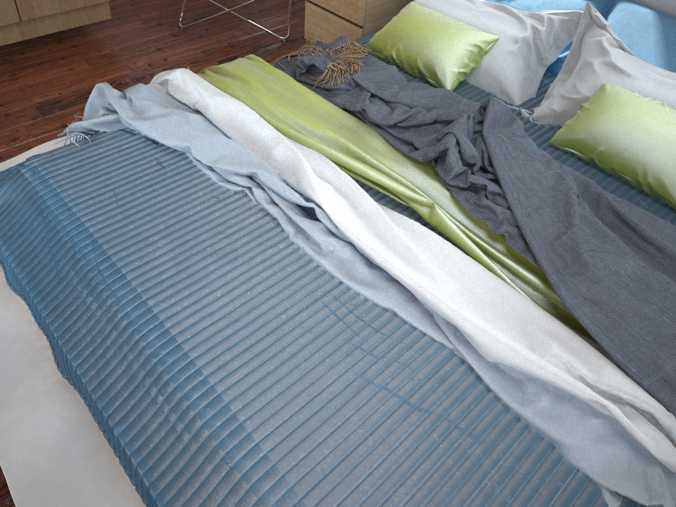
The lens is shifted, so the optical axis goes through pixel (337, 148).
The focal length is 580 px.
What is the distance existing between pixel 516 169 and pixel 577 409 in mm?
681

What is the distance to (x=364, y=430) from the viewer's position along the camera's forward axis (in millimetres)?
1159

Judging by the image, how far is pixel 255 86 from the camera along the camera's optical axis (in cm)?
204

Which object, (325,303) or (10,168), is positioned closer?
(325,303)

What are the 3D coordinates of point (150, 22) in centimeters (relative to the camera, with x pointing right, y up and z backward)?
(-107, 73, -330)

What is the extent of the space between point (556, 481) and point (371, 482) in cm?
36

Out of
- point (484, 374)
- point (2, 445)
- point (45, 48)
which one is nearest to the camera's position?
point (484, 374)

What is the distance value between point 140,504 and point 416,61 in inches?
66.6

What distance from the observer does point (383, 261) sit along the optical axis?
4.63 ft

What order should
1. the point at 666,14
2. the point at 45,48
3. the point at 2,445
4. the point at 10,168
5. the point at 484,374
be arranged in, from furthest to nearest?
the point at 45,48 > the point at 666,14 > the point at 10,168 > the point at 2,445 > the point at 484,374

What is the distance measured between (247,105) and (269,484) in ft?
3.86

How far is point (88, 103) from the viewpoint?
2.01 meters

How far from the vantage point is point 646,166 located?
1766mm

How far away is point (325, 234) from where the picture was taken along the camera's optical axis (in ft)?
5.00

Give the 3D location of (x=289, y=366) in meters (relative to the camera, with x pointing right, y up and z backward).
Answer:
(-0.11, -0.48, -1.26)

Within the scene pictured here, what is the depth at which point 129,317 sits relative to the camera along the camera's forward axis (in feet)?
4.44

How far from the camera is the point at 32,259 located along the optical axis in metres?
1.55

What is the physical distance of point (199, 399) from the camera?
120cm

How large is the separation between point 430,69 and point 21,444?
1743 millimetres

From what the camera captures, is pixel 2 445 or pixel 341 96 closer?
pixel 2 445

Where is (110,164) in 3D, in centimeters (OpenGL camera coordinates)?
(-71, -5, -179)

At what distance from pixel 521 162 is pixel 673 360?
0.65 m

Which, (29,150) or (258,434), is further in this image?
(29,150)
